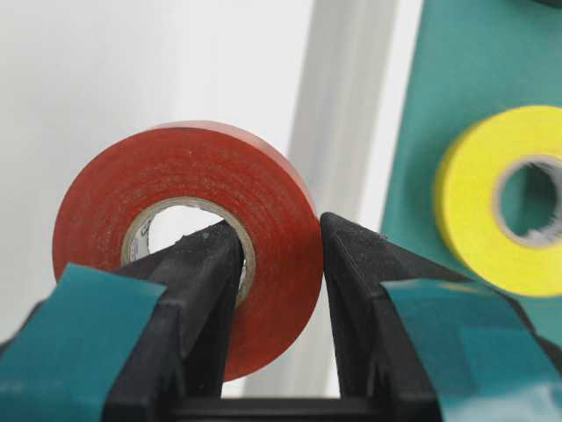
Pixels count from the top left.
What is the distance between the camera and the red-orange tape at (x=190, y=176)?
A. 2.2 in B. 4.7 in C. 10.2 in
B
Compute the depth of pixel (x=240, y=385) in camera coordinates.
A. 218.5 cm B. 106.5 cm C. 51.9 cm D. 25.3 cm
D
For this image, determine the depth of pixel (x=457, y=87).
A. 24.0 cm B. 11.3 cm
A
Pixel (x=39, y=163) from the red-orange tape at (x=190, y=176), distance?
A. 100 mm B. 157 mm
B
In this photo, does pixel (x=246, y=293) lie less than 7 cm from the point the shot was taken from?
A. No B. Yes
A
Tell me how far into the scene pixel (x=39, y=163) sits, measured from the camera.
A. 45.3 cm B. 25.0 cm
B
